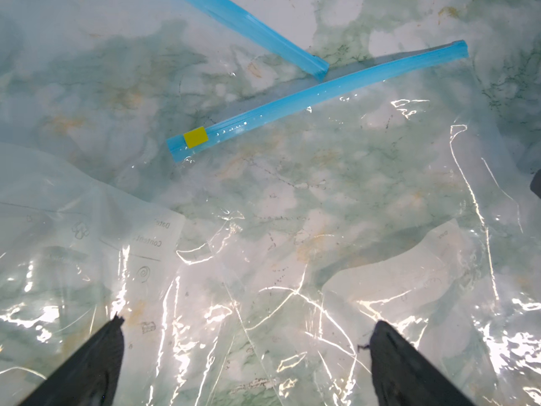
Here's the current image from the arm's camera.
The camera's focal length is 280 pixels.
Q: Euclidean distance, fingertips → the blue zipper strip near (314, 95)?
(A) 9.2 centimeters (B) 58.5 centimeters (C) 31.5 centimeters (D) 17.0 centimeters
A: (D) 17.0 centimeters
